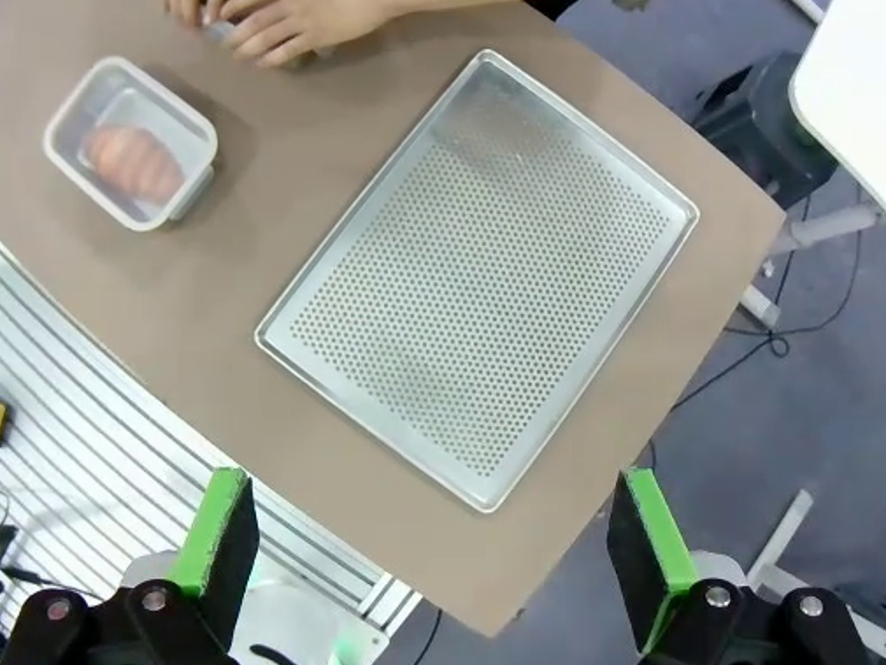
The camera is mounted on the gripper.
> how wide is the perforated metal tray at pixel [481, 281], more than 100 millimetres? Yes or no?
yes
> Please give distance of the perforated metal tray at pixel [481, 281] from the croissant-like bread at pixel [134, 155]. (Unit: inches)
15.4
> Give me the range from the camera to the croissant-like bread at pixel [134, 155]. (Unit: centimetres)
60.5
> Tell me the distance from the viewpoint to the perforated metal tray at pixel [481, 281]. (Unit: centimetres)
65.3
